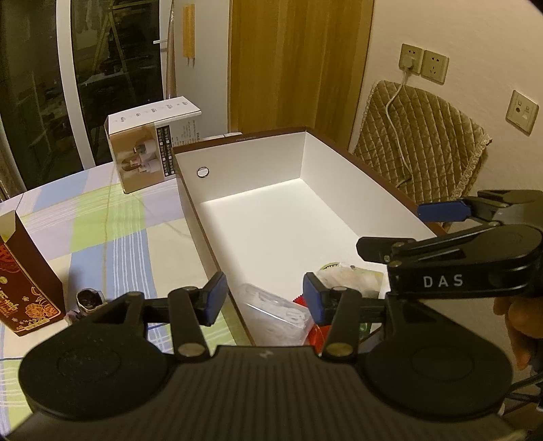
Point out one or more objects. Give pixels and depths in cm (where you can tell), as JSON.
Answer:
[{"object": "dark red carton", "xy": [24, 282]}, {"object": "clear plastic packet", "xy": [272, 309]}, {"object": "white product box", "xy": [149, 149], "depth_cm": 42.6}, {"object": "quilted chair", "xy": [424, 142], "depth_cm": 59.9}]

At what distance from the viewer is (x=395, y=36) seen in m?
0.58

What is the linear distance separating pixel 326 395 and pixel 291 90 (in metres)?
0.76

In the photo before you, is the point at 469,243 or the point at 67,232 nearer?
the point at 469,243

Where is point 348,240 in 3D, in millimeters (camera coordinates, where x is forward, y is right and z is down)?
(393, 132, 39)

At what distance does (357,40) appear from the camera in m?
0.66

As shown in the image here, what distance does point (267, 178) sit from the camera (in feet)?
1.55

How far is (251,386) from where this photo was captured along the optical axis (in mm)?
48

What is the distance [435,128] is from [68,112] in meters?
1.77

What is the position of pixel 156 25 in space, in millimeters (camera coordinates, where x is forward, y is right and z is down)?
(1171, -708, -1223)

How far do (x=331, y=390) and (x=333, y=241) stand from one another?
35.6cm

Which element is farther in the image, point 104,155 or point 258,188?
point 104,155

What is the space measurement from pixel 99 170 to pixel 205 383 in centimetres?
62.3

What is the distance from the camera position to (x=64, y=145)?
1.30 metres

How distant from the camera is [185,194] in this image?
287 mm

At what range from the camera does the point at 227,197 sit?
0.46m

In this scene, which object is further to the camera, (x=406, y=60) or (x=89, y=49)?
(x=89, y=49)

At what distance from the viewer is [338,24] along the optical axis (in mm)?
591
